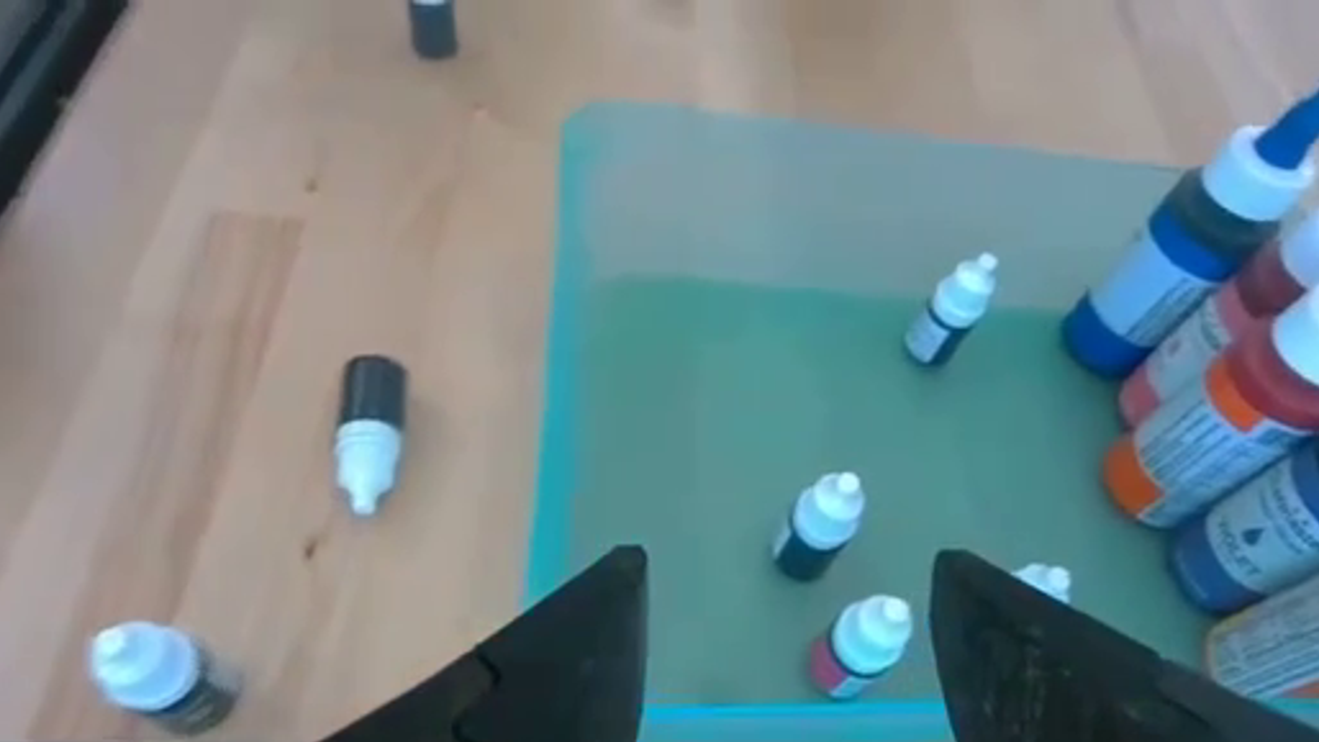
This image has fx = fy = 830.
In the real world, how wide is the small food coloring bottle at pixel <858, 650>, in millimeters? 17 millimeters.
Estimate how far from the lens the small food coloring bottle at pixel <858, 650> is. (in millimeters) 213 millimeters.
